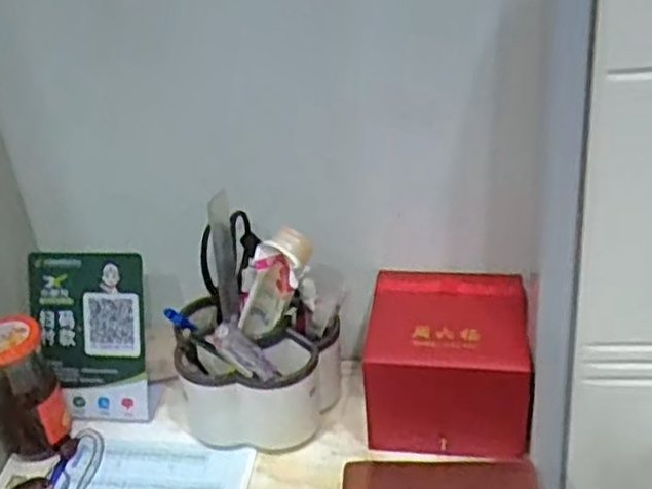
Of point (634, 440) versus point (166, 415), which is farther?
point (166, 415)

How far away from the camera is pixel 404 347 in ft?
2.069

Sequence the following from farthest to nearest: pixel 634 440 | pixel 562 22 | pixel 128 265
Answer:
pixel 128 265, pixel 634 440, pixel 562 22

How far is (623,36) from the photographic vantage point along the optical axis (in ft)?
1.657

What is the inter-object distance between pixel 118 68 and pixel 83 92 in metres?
0.050

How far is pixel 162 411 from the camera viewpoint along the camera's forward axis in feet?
2.394

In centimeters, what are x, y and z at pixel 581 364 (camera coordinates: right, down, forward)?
(19.4, 9.1, 60.2)

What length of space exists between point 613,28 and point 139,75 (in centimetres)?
39.8

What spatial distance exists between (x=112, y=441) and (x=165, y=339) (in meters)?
0.110

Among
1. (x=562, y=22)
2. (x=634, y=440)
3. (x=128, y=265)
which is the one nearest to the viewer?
(x=562, y=22)

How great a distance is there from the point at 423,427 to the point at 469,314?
10.2 cm

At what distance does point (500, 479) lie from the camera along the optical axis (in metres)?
0.595

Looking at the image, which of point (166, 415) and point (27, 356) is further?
point (166, 415)

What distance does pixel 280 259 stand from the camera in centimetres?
64.2

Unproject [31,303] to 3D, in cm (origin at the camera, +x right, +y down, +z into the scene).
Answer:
(-27.0, 5.4, 70.5)

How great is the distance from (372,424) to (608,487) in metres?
0.197

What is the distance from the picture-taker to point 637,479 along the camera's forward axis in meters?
0.640

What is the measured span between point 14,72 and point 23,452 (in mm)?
341

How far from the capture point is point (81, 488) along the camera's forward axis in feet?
2.145

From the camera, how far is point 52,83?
70.7cm

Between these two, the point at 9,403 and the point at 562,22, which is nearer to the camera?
the point at 562,22

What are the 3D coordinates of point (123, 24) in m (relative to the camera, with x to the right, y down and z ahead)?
(-0.170, -0.185, 0.648)

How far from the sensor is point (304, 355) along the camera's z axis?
672 millimetres
